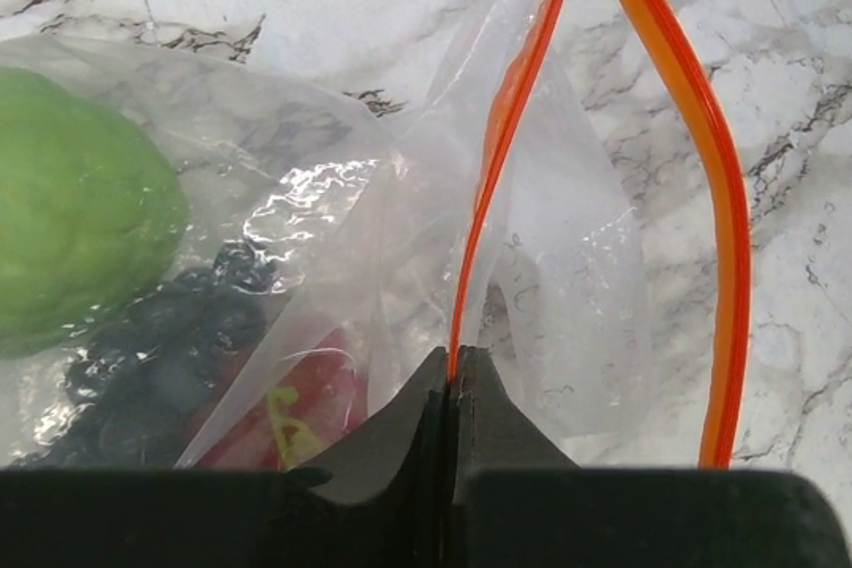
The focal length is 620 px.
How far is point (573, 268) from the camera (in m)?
0.245
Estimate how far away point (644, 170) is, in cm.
26.4
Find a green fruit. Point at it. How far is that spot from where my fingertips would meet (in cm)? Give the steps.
Where the fingertips would meet: pixel (456, 361), depth ≈ 14.9 cm
Green fruit: pixel (81, 211), depth ≈ 15.5 cm
Forward = object depth - fingertip depth = 15.5 - 14.9 = 0.6 cm
Right of the fingertips ≈ -9.5 cm
Down from the fingertips ≈ -3.7 cm
Total distance = √(forward² + right² + down²) = √(0.6² + (-9.5)² + (-3.7)²) = 10.2 cm
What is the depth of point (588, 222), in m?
0.252
